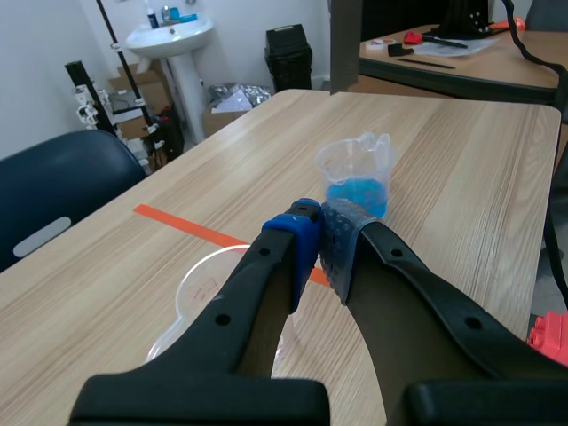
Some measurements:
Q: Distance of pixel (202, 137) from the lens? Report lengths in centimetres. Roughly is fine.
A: 257 cm
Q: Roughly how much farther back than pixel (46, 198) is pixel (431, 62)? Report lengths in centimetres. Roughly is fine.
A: 22 cm
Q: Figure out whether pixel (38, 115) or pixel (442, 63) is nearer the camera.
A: pixel (442, 63)
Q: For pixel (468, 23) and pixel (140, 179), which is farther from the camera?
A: pixel (468, 23)
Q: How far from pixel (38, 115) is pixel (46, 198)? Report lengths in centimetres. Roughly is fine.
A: 158 cm
